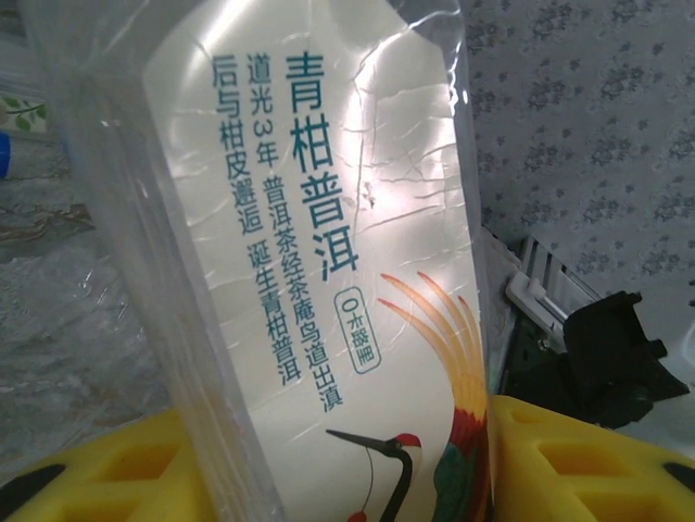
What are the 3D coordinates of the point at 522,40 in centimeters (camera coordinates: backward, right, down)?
(-54.3, 21.9, -28.4)

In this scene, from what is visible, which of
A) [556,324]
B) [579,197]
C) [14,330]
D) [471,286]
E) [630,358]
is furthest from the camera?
[579,197]

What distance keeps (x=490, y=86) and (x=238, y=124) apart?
0.613m

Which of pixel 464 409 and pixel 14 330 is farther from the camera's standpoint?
pixel 14 330

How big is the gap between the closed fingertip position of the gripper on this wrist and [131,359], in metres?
0.227

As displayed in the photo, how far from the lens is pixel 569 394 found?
37.5cm

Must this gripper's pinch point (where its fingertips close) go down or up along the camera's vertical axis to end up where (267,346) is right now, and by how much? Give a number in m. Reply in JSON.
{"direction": "up", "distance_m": 0.024}

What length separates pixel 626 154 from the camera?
556mm

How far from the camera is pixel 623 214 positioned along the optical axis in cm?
59.4

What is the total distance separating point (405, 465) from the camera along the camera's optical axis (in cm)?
6.8

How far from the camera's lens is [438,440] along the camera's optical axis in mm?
71

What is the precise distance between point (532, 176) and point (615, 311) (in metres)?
0.330

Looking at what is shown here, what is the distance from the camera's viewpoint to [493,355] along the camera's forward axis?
455mm

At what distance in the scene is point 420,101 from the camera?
68 millimetres

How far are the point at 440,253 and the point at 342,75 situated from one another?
0.031 m

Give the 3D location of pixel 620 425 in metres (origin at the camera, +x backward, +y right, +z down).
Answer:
(-0.355, 0.226, 0.138)

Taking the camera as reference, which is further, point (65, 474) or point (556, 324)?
point (556, 324)

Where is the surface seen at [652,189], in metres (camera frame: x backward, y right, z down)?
(-0.562, 0.399, -0.096)

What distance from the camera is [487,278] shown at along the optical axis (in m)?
0.533

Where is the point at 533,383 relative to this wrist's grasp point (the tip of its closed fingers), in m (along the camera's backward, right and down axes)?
(-0.317, 0.174, 0.082)

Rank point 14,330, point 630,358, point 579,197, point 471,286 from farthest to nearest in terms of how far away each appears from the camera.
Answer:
point 579,197, point 630,358, point 14,330, point 471,286

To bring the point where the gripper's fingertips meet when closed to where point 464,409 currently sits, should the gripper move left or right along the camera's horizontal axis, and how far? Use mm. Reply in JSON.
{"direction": "right", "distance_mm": 18}

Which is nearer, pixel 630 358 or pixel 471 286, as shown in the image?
pixel 471 286

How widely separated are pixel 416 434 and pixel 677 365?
0.325 m

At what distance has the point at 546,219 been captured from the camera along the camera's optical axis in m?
0.645

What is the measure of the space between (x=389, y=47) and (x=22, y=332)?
280 millimetres
